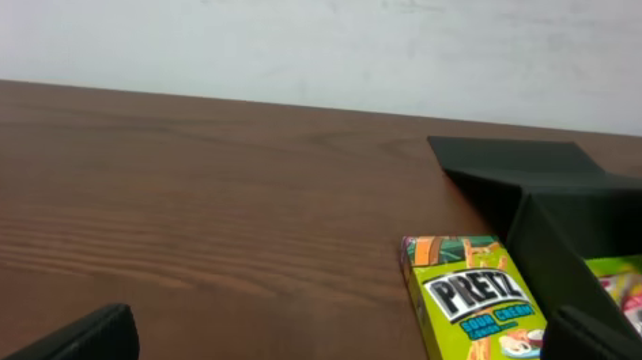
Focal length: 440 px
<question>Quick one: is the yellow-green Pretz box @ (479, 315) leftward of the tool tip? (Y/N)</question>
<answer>N.</answer>
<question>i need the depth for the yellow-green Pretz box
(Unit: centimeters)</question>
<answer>27.6</answer>
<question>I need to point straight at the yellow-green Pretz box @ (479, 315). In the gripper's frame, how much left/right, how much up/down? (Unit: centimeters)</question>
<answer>9.0 to the right, then 13.0 down</answer>
